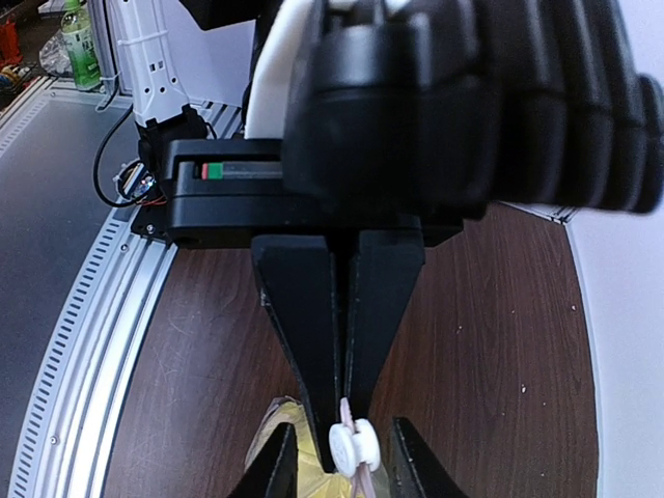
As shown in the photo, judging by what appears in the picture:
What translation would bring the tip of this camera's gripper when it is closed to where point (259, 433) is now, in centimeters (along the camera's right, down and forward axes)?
(-8.8, 15.3, 25.7)

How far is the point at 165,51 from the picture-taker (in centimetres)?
31.8

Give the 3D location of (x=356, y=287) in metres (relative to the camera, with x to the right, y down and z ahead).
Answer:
(0.005, 0.011, 0.091)

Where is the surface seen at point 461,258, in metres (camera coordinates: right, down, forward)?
(0.200, 0.019, 0.544)

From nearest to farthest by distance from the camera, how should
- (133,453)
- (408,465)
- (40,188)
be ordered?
(408,465)
(133,453)
(40,188)

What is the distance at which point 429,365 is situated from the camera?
43.9 centimetres

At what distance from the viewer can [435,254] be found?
53.7 centimetres

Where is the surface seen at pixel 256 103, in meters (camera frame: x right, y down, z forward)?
(-0.020, -0.036, 0.081)

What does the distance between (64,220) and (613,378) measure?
93.9 centimetres

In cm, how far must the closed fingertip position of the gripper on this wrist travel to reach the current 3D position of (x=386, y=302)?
4.1

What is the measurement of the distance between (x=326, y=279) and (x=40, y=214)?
1.889 ft

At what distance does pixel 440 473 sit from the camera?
0.200ft

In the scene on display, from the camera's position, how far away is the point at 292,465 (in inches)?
3.16

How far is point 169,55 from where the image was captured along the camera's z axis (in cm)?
32.6

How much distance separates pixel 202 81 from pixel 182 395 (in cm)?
55.6

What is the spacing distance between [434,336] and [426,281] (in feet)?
0.279

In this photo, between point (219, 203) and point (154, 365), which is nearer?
point (219, 203)

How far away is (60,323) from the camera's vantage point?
353mm

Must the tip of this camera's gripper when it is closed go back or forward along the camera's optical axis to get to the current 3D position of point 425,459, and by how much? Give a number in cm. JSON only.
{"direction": "back", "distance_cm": 2.5}

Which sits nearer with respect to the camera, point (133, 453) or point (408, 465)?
point (408, 465)

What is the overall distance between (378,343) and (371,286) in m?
0.016

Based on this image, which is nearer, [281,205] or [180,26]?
[281,205]

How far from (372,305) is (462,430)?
408 mm

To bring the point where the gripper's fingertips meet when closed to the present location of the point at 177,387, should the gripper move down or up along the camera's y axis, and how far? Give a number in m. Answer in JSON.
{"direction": "down", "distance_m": 0.109}

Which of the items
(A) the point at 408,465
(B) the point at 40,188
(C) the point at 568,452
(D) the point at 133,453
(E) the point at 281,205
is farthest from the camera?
(B) the point at 40,188

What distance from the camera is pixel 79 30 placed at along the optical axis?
464 mm

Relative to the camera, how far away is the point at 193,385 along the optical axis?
0.366m
